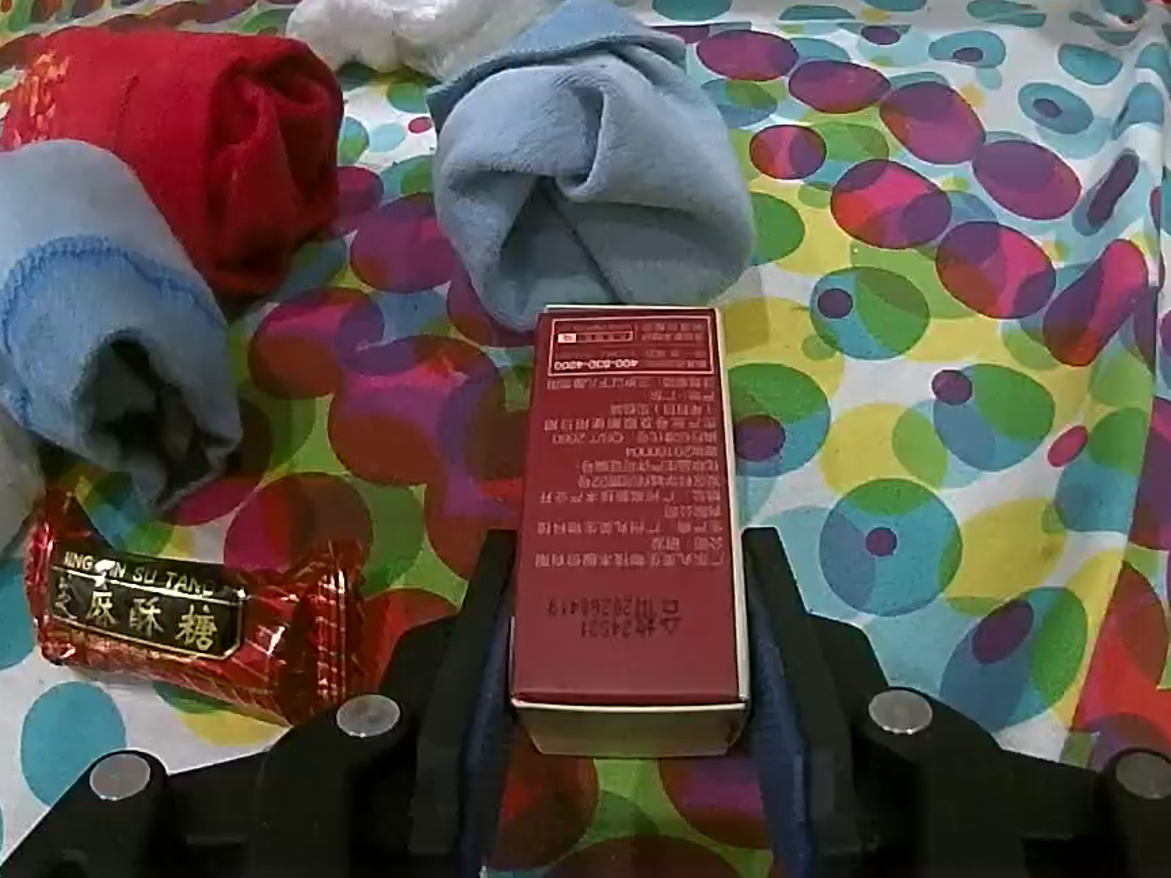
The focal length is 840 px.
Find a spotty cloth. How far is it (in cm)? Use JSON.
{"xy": [1011, 537], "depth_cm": 12.6}
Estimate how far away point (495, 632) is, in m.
0.09
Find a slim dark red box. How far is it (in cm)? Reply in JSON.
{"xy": [632, 510], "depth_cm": 10.6}
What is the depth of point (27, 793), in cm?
10.2
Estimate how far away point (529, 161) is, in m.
0.12
